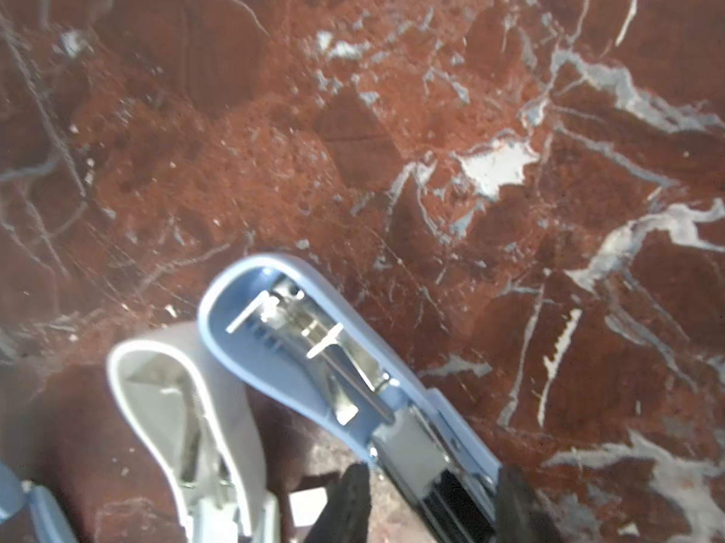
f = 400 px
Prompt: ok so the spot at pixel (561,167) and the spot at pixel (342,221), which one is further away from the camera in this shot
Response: The spot at pixel (342,221).

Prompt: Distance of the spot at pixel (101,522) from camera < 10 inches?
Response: Yes.

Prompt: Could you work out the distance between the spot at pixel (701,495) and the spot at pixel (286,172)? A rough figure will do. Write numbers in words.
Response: Six inches.

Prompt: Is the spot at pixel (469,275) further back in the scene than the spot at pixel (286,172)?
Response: No.

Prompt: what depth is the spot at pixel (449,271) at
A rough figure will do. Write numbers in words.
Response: Five inches.

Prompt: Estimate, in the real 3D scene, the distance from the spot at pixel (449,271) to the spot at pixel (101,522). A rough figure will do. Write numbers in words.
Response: Six inches.

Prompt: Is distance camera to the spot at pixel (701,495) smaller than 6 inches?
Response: Yes.

